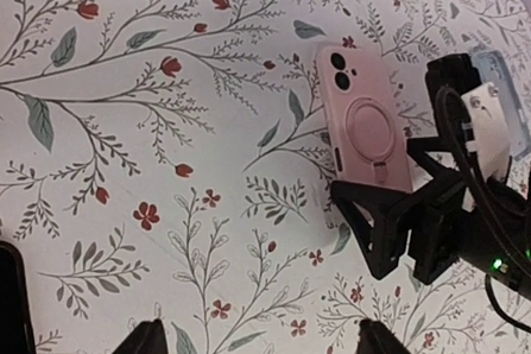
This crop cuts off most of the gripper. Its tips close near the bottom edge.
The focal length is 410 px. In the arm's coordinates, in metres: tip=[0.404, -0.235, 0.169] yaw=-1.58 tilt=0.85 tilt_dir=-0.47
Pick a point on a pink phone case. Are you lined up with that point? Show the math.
Pink phone case: pixel (367, 140)
Going straight down, the gripper lands at: (142, 288)
Error right in the image ≈ 0.173 m
Error up in the image ≈ 0.115 m
Image right, in the arm's axes = (cos(yaw), sin(yaw)) = (cos(-1.58), sin(-1.58)) = (-0.009, -1.000)
Image up, in the arm's axes = (-sin(yaw), cos(yaw)) = (1.000, -0.009)
Move = error right × image right + error up × image up = 0.173 × (-0.009, -1.000) + 0.115 × (1.000, -0.009) = (0.113, -0.174) m
New position = tip + move = (0.404, -0.235) + (0.113, -0.174) = (0.517, -0.409) m
Distance to move = √(0.113² + (-0.174)²) = 0.207 m
Lined up (within 0.02 m)? 0.207 ≥ 0.02, so no
